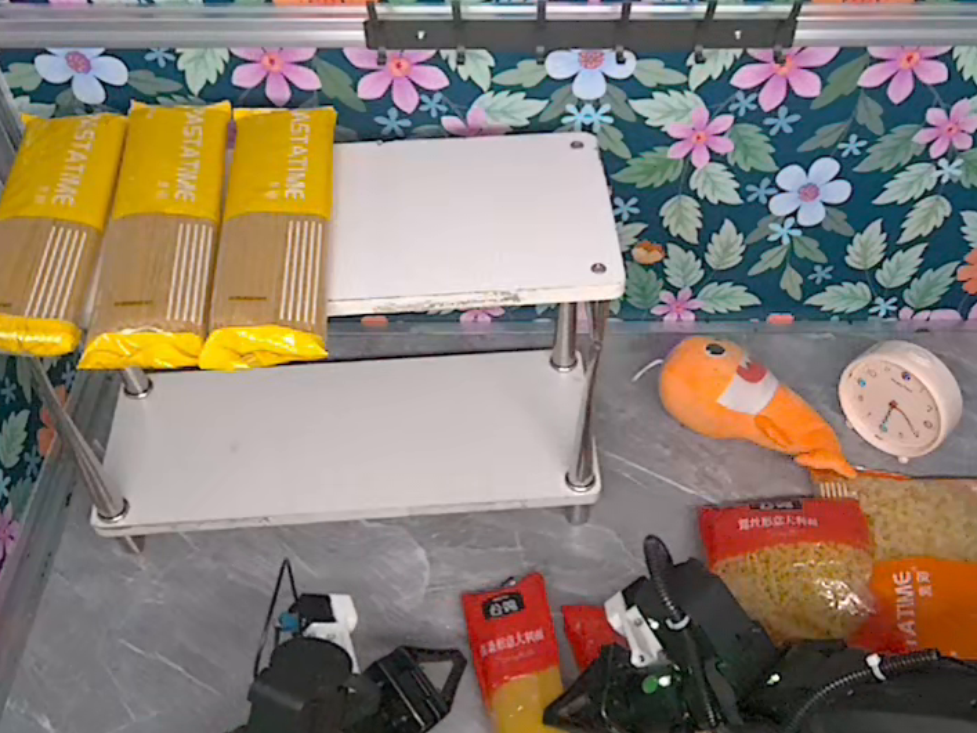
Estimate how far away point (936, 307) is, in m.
1.239
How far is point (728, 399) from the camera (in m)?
1.052
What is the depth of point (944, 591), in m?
0.963
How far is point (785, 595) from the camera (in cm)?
94.8
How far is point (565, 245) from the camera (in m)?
0.813
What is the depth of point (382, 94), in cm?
102.6
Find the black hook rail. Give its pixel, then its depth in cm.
(770, 35), 93.6 cm
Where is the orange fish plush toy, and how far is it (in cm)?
(706, 385), 106.4 cm
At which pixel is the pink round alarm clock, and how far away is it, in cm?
(900, 400), 106.4 cm
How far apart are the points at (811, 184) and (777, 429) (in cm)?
27.7
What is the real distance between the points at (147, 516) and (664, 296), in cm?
64.0
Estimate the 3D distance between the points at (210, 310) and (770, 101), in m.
0.615
